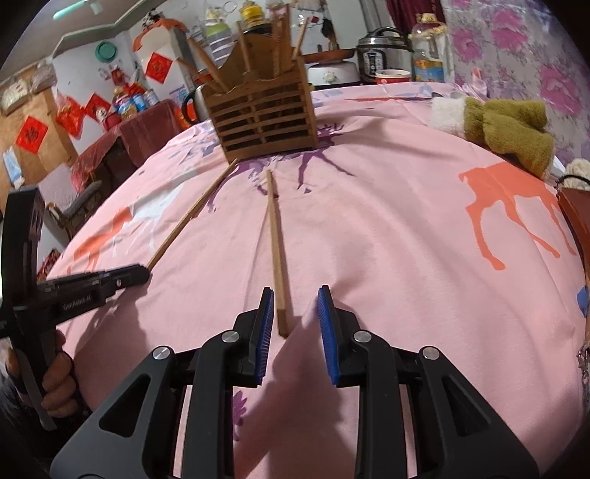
The dark red covered stand near column 121, row 144 appears at a camera distance of 128cm.
In this image, the depth of point column 419, row 77 is roughly 53cm.
Of the two, point column 421, row 260 and point column 233, row 373, the farther is point column 421, row 260.
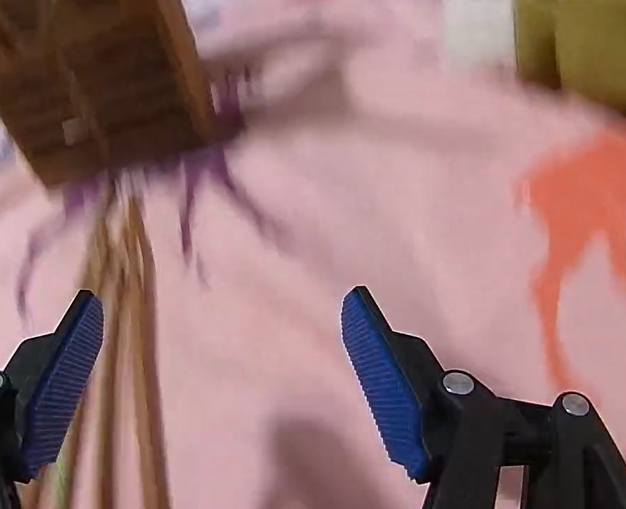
Point column 337, row 357 appears at a camera distance of 17cm.
In this image, the depth of the loose chopsticks near column 138, row 368 is roughly 18cm.
Of the two, point column 253, row 397 and point column 26, row 258, the farther is point column 26, row 258.
